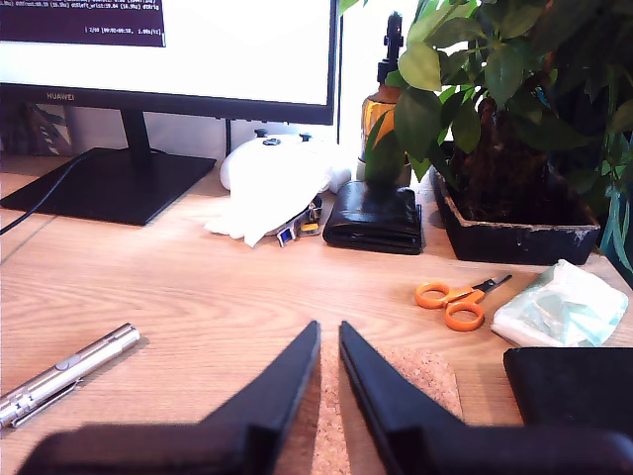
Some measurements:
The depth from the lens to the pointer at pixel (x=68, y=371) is 28 cm.
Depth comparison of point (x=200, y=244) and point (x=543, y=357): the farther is point (x=200, y=244).
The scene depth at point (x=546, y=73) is 36 cm.
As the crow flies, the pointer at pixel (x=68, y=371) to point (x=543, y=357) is 29 cm.
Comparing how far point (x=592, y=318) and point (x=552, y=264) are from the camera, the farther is point (x=552, y=264).
